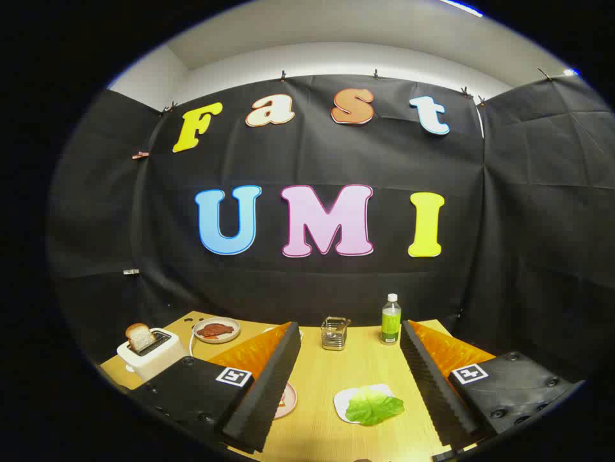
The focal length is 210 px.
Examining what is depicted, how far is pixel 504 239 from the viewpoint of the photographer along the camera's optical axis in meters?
0.603

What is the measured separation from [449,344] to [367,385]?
1.603 feet

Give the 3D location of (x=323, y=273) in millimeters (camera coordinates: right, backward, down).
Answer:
(59, -822, 191)

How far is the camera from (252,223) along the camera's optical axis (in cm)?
85.8

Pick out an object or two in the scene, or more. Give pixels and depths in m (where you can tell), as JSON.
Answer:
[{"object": "pink plate", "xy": [287, 399]}, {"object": "small white tray", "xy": [344, 398]}, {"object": "small wire holder", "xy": [335, 332]}, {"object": "tabletop", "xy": [353, 366], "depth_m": 0.481}, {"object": "white toaster", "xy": [152, 354]}, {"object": "green bottle", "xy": [390, 319], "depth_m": 0.553}]

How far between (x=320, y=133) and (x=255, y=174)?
338 mm

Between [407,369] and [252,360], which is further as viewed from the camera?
[407,369]

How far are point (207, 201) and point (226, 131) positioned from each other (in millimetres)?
403

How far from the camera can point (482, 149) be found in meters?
0.699

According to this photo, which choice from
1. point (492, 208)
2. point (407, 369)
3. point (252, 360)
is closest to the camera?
point (252, 360)

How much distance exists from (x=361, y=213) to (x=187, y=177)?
2.890 ft

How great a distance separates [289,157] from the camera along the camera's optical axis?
834mm

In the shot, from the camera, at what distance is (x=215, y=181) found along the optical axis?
890mm

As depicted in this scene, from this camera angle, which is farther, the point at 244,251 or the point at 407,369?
the point at 244,251

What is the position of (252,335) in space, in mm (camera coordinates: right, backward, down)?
(-237, -702, 451)

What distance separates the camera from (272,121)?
2.791 ft

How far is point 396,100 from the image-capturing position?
0.756 meters

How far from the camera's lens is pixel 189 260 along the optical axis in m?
0.927
